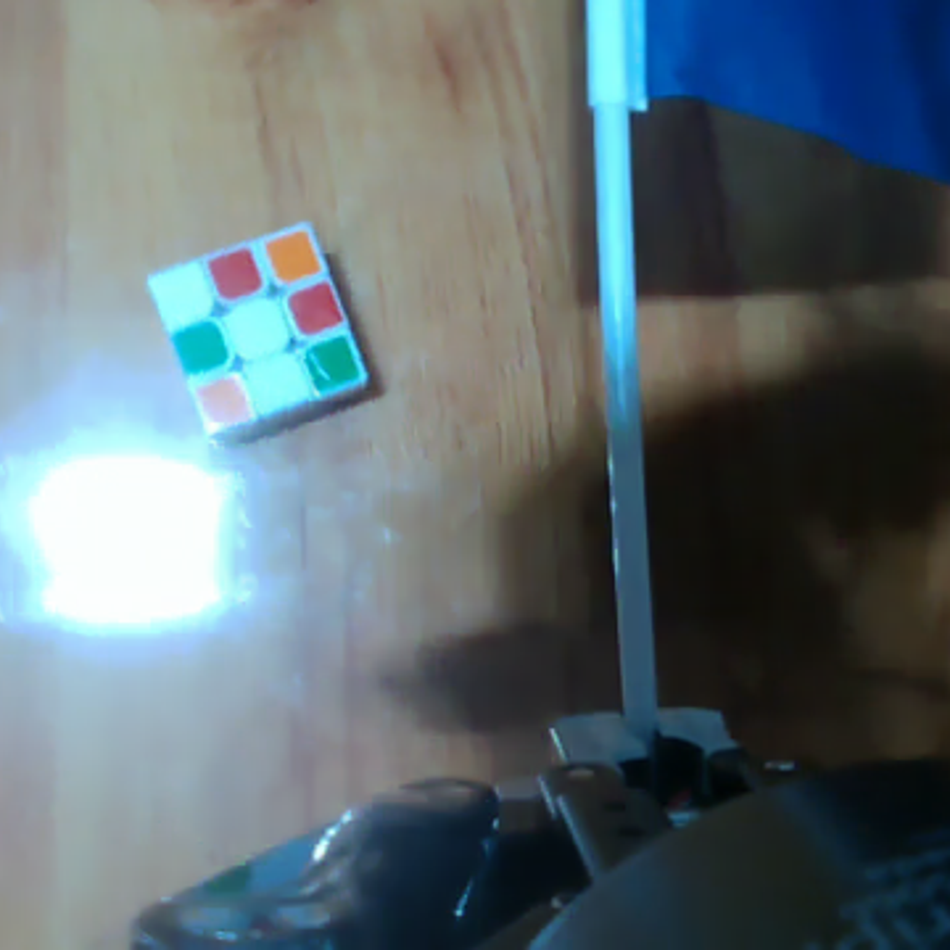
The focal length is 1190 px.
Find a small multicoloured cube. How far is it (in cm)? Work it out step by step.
Location: (246, 302)
Edges: (228, 249), (291, 417)
Apparent size = √((291 - 228)² + (417 - 249)²) = 179 px
Actual size ≈ 5.7 cm
Distance from the camera = focal length · actual size / apparent size = 1190 · 5.7 / 179 = 37.9 cm
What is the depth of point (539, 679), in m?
0.441
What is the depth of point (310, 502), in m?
0.434
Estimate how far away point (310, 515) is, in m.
0.434
